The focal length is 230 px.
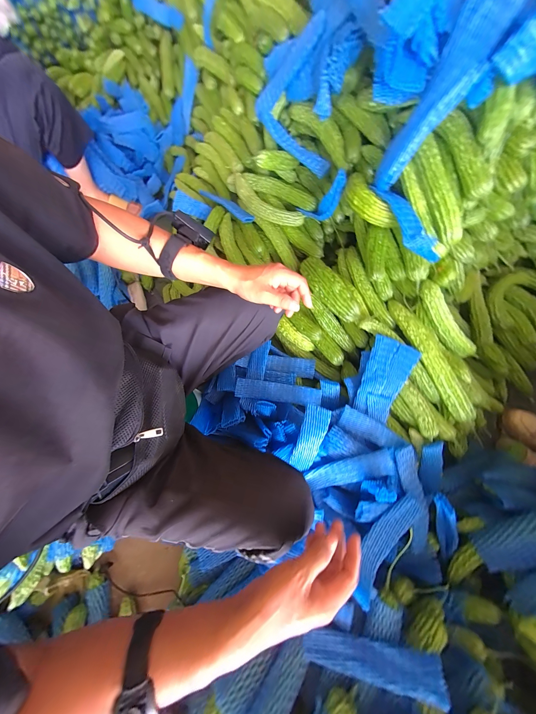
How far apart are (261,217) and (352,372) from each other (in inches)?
22.58

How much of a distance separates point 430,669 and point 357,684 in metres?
0.149

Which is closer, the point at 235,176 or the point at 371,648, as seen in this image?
the point at 371,648

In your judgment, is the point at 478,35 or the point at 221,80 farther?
the point at 221,80

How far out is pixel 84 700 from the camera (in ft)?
0.738

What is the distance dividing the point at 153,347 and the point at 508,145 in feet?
2.877

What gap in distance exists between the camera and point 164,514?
1.191ft

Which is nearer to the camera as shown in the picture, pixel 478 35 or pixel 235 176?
pixel 478 35

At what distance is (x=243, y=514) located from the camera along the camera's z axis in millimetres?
357

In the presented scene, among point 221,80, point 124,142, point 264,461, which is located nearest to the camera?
point 264,461

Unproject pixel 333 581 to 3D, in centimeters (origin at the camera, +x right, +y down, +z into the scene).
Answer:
(8.0, 27.3, 28.4)

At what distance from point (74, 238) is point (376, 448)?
2.214ft

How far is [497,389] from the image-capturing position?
2.641 ft

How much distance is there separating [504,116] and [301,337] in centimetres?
57.9

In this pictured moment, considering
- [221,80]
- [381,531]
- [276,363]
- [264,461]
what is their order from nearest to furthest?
[264,461], [381,531], [276,363], [221,80]

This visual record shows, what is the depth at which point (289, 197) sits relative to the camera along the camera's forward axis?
29.80 inches

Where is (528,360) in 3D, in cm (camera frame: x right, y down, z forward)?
(89.8, 1.3, 80.6)

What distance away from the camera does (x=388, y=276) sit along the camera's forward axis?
0.628 meters

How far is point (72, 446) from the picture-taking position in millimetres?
268

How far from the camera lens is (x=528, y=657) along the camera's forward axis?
0.408m

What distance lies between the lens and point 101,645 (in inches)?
10.26

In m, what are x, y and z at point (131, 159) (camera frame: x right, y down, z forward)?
(-0.627, -0.911, 1.077)

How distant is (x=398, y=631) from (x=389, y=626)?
1.6 cm
